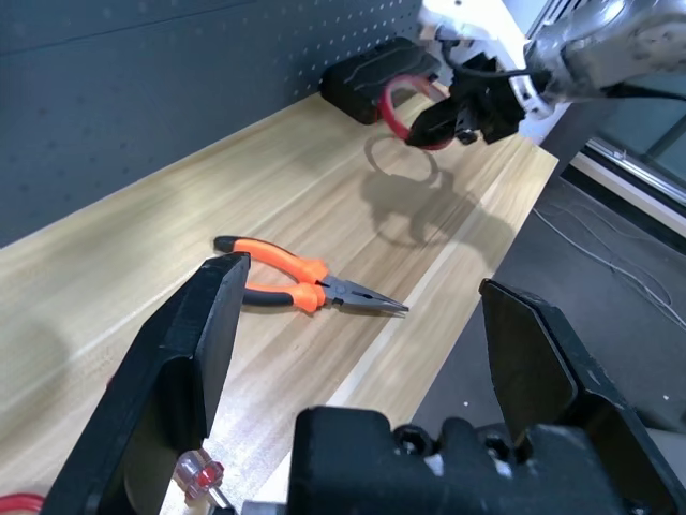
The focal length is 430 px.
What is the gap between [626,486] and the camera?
0.069 m

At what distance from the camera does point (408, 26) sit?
0.676m

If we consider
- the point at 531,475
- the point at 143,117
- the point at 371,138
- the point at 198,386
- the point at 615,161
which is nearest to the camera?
the point at 531,475

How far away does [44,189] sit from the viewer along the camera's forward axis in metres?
0.287

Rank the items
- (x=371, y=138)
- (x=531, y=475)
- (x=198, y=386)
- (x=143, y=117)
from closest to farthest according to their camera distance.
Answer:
1. (x=531, y=475)
2. (x=198, y=386)
3. (x=143, y=117)
4. (x=371, y=138)

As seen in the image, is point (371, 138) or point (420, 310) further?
point (371, 138)

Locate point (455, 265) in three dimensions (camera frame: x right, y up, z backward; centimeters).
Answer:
(11.1, -0.2, -39.6)

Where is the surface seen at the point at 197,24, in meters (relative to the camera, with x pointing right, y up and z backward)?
(-0.105, 0.182, -0.315)

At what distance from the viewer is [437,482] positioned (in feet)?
0.178

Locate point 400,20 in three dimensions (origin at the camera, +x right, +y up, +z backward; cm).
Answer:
(9.8, 37.5, -63.8)

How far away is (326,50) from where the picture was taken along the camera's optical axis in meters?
0.503

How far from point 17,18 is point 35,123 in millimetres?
60

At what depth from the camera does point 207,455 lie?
24.5 centimetres

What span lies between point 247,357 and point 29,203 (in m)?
0.181

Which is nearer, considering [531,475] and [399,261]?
[531,475]

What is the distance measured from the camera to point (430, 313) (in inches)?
13.80

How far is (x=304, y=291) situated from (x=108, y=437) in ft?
0.814

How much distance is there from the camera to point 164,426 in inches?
3.13

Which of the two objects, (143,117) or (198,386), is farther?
(143,117)

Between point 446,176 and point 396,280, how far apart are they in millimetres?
194

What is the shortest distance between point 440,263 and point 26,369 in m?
0.325

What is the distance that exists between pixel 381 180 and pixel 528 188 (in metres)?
0.203

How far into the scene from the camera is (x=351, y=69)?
0.540m
